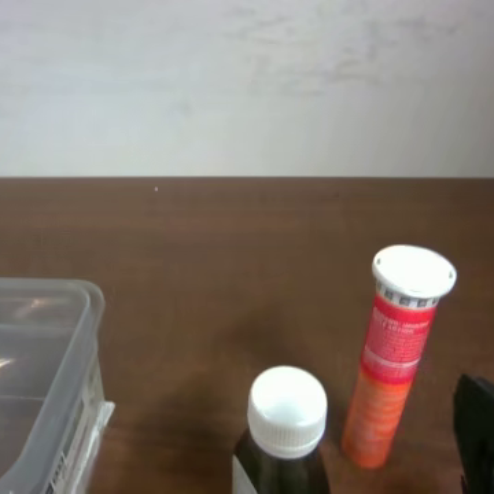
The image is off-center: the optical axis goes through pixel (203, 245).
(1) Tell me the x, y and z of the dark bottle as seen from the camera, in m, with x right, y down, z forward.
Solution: (0.027, 0.079, 0.164)
